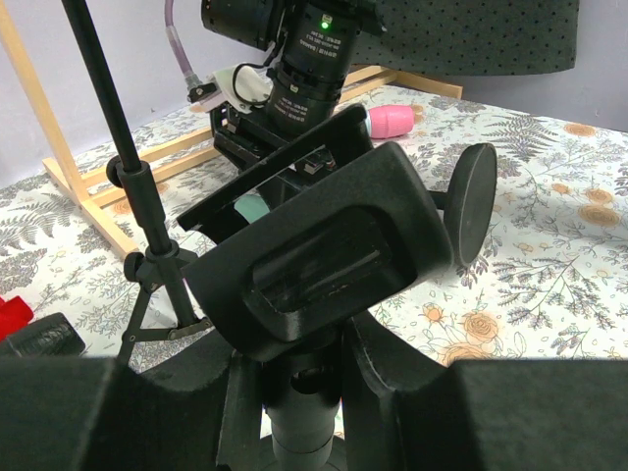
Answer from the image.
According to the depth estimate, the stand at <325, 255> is 3 inches from the camera.
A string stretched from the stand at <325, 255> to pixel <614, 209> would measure 20 inches.
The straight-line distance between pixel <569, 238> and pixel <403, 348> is 16 inches.
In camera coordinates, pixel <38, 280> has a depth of 16 inches.
